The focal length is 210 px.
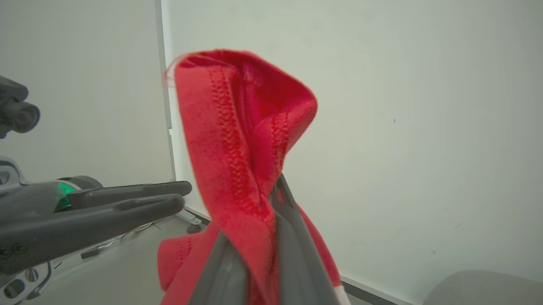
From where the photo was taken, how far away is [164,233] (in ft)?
3.265

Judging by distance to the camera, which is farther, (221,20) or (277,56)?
(221,20)

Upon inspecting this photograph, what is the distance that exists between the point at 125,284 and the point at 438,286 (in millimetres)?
961

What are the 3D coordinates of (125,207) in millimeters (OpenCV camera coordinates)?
(-79, 29, 108)

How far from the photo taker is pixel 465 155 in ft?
1.520

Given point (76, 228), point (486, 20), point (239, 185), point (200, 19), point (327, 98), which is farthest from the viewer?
point (200, 19)

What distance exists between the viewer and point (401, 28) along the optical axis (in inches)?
19.61

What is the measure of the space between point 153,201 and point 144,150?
94.9 cm

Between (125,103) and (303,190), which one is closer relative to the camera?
(303,190)

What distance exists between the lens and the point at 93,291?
668mm

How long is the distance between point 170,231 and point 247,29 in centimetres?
95.7

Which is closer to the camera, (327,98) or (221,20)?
(327,98)

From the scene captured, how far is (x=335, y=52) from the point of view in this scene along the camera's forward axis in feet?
1.931

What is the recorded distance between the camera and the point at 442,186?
0.496m

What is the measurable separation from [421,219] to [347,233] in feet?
0.706

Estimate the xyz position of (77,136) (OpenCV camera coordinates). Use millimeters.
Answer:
(-691, -58, 729)

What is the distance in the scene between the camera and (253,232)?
0.224ft

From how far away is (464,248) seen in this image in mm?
485

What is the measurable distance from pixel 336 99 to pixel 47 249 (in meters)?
0.624

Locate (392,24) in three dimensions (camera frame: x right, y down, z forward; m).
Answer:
(0.286, -0.302, 0.506)

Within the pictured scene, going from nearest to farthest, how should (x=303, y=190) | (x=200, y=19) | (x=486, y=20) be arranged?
(x=486, y=20) < (x=303, y=190) < (x=200, y=19)

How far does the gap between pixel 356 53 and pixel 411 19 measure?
132 millimetres

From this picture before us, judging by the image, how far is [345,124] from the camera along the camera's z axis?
0.603m
